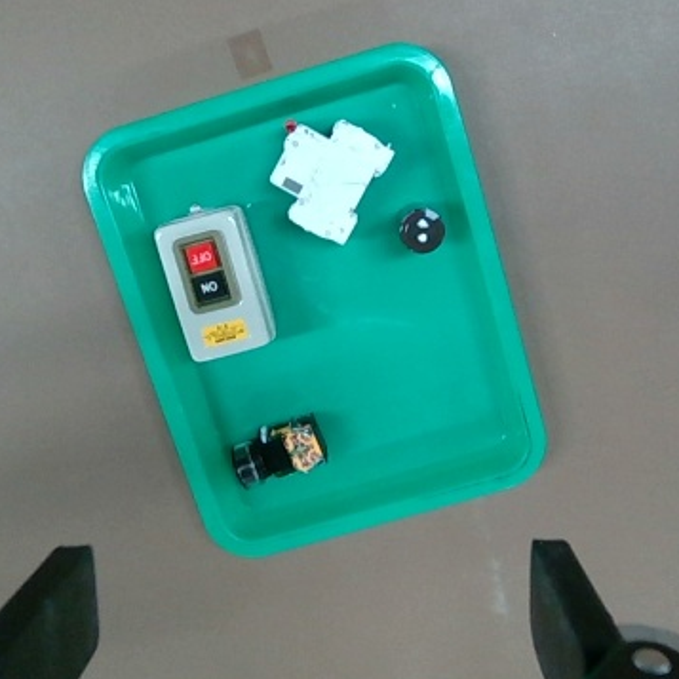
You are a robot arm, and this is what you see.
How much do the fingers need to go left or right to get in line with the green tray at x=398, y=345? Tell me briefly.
Something like 36 mm right.
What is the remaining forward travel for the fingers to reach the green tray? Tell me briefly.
390 mm from the fingertips.
